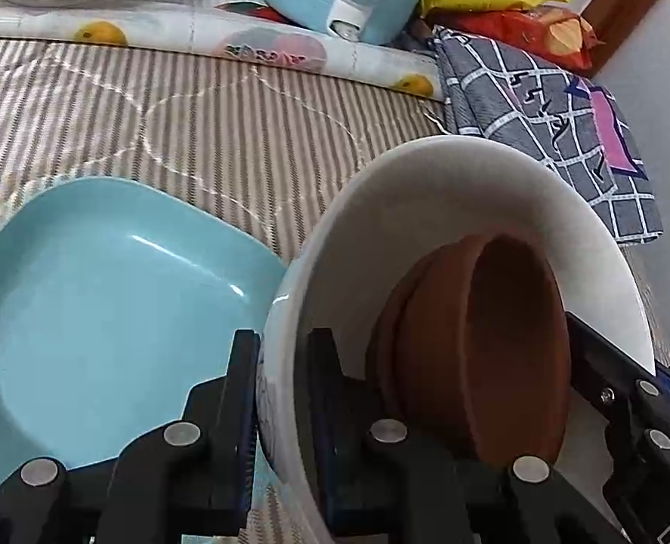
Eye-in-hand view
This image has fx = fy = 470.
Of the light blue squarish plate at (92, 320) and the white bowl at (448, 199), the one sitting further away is the light blue squarish plate.
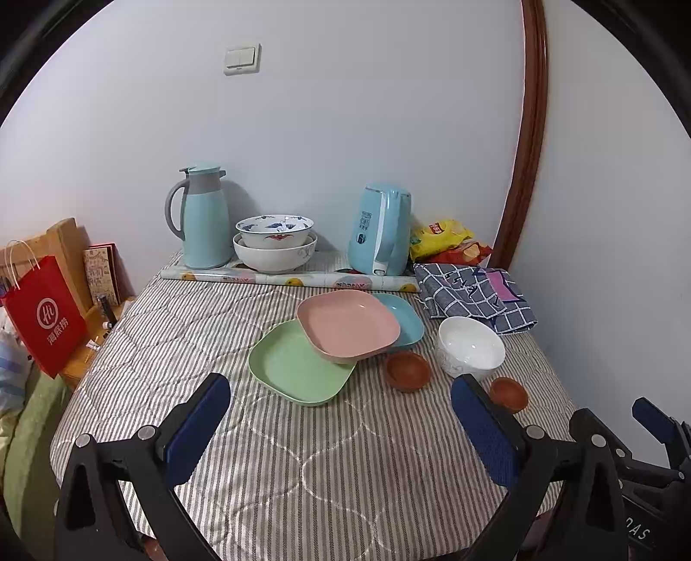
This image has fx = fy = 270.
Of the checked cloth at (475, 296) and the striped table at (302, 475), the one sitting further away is the checked cloth.
